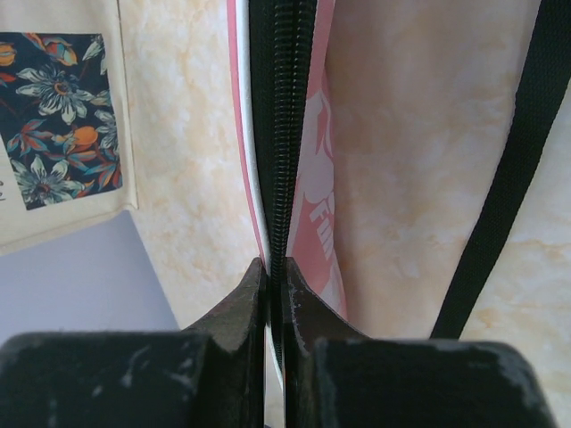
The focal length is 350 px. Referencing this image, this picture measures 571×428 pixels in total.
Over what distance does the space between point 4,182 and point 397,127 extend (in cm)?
49.5

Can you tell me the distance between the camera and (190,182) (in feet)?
1.45

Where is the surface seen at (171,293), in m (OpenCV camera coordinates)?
(-0.209, 0.141, 0.640)

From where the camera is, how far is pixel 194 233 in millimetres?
483

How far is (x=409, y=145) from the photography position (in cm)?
21.7

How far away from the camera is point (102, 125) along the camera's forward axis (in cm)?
49.2

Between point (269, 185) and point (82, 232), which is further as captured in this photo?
point (82, 232)

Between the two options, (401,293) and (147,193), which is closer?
(401,293)

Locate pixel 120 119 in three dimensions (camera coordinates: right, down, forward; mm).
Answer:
(-241, -142, 509)

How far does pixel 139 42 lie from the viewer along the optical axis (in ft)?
1.35

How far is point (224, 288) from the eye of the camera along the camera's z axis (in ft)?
1.56

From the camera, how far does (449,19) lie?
178 mm

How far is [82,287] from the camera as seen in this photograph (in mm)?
638

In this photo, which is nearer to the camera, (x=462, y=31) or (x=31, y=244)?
(x=462, y=31)

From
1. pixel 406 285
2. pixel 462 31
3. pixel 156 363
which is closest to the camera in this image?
pixel 156 363

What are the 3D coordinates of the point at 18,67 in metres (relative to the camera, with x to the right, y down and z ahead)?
(-0.308, -0.173, 0.399)

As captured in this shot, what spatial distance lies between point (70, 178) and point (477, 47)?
20.71 inches

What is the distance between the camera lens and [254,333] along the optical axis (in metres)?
0.07

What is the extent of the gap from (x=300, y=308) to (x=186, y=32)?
34.0 cm

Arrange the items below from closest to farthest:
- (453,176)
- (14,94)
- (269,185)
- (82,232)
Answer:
(269,185) → (453,176) → (14,94) → (82,232)

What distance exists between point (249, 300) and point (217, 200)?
12.74 inches

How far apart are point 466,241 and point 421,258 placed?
0.03m

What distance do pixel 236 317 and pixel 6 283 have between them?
67.2 cm
